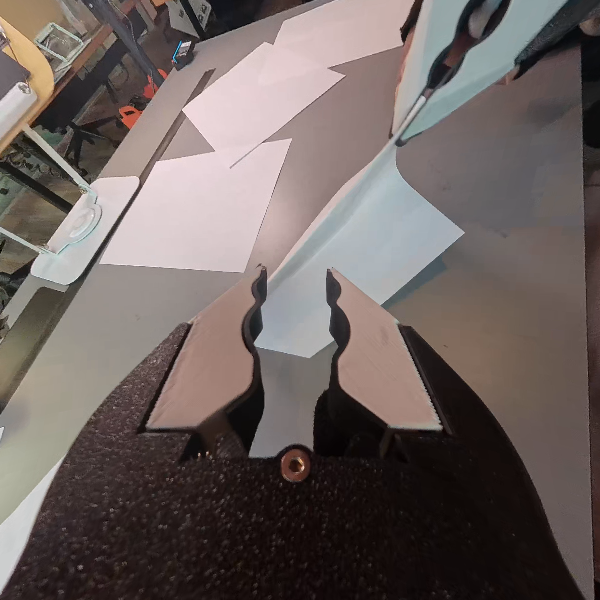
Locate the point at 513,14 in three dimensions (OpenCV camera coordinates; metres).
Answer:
(0.112, -0.149, 0.136)

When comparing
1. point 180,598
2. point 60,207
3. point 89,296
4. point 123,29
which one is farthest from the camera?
point 60,207

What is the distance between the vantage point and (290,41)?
0.490m

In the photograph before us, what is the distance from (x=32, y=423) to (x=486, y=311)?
0.505 m

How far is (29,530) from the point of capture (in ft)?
0.857

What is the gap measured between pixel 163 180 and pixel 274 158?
0.217 metres

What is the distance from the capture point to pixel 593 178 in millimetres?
246

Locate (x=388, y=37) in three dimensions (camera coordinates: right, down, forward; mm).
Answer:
(130, -388, 384)

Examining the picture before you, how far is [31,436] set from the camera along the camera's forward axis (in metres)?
0.313

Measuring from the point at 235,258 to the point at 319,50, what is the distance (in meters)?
0.406

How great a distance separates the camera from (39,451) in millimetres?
299

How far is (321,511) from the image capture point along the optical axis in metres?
0.046

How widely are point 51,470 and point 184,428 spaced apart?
35.7cm

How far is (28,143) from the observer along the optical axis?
1456 mm

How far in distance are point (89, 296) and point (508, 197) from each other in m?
0.523

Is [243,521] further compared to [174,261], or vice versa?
[174,261]

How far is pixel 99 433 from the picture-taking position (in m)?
0.061

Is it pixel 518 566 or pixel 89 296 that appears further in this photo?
pixel 89 296

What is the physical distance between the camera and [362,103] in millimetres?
347

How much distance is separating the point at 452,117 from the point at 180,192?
38.1cm

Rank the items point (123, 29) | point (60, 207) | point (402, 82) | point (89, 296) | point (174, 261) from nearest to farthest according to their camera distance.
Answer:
point (402, 82)
point (174, 261)
point (89, 296)
point (123, 29)
point (60, 207)

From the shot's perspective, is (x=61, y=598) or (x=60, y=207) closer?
(x=61, y=598)

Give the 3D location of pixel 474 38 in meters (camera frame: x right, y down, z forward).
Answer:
(0.121, -0.182, 0.181)
